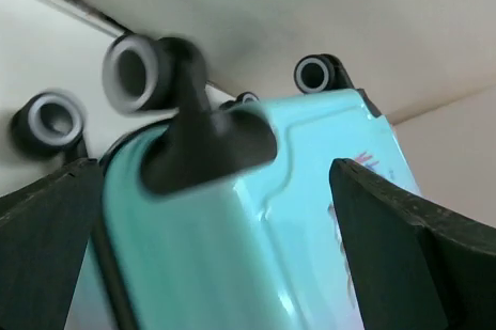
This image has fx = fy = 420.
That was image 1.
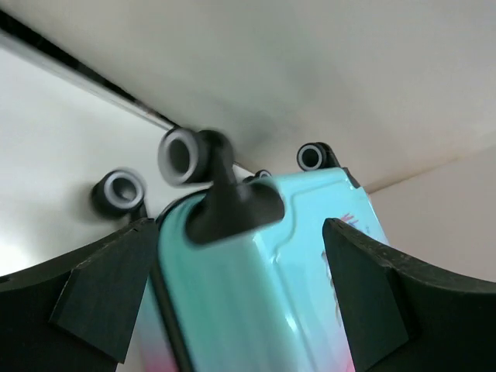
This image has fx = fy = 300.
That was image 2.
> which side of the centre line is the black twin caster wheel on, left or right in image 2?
left
